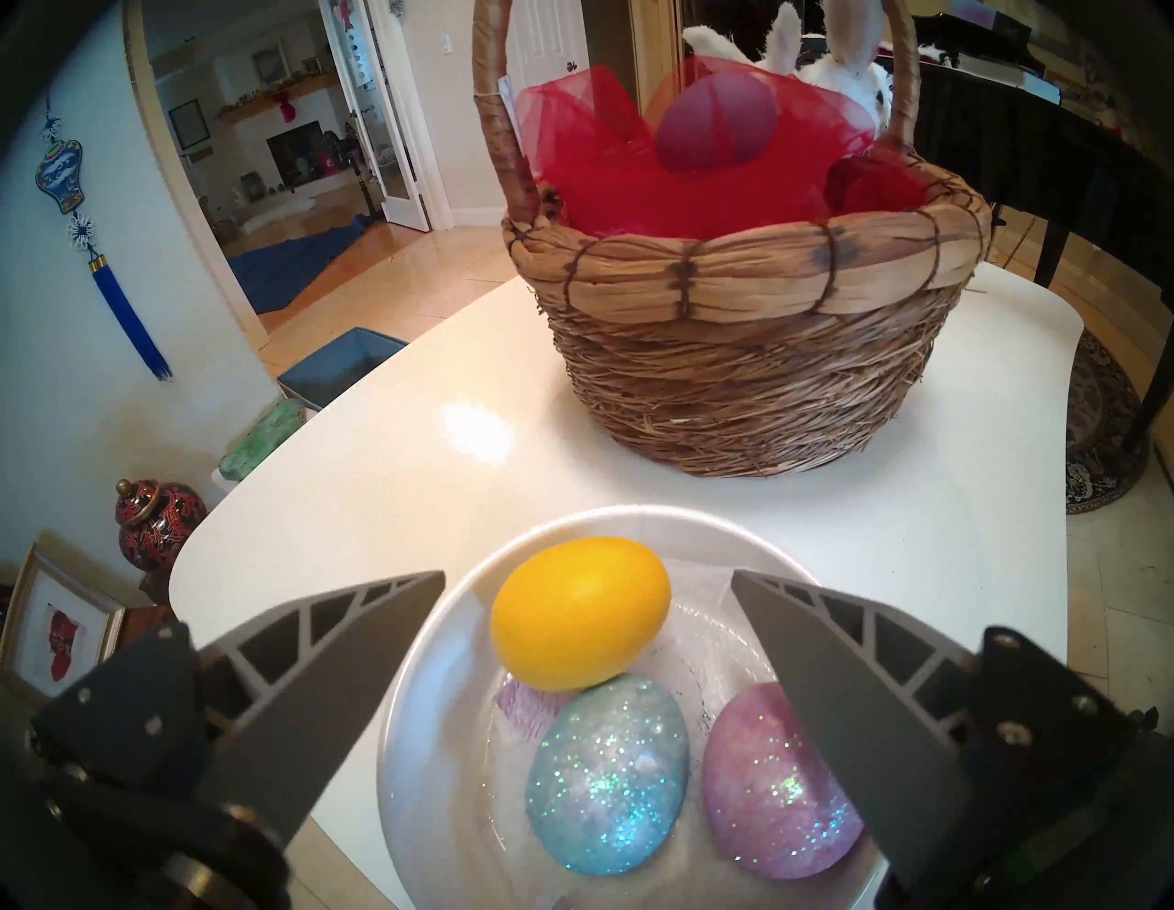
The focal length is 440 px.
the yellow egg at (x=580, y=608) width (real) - 2 in
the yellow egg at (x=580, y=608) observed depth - 4 in
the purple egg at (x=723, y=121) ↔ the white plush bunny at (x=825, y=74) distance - 4 in
